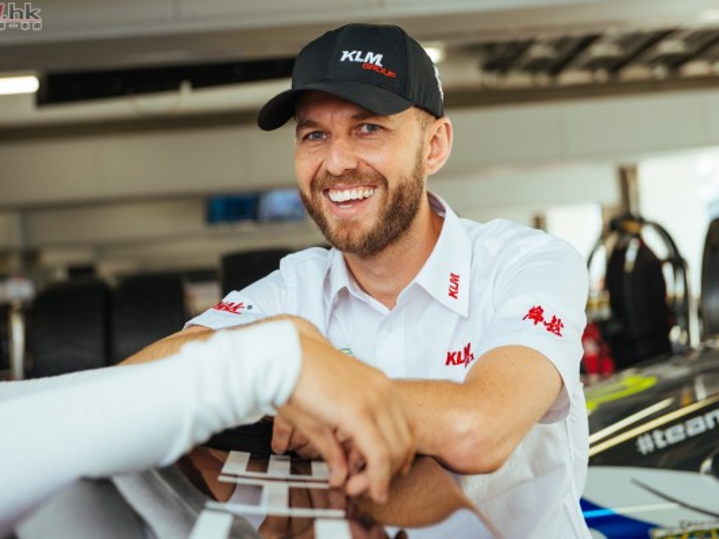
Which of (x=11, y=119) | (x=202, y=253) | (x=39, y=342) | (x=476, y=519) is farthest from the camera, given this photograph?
(x=202, y=253)

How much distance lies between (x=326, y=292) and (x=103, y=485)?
2.96ft

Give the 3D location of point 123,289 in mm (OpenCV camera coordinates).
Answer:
(-1081, 93, 4348)

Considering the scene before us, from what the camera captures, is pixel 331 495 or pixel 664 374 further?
pixel 664 374

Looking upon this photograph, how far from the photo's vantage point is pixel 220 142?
31.4 ft

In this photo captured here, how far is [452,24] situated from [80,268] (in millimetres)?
10403

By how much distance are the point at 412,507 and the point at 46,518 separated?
30 cm

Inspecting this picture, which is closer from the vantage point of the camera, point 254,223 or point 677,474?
point 677,474

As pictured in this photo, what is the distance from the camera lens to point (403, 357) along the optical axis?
1.55 metres

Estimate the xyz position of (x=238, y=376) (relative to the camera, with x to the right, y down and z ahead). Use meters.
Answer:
(-0.09, 0.08, 0.67)

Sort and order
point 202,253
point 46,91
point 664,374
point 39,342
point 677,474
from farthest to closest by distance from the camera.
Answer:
point 202,253 → point 46,91 → point 39,342 → point 664,374 → point 677,474

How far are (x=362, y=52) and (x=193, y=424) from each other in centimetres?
93

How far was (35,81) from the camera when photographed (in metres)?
6.70

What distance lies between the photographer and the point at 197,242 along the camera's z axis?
16259 millimetres

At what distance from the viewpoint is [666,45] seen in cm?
913

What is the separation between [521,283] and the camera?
1.44 meters

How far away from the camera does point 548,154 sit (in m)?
9.77

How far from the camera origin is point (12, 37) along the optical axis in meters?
5.44

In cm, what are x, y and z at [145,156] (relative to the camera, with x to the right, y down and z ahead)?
(-217, -115, 961)

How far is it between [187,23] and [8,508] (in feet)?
16.9

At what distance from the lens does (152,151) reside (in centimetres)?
961

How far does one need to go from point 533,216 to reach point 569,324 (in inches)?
595

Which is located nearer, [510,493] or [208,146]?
[510,493]
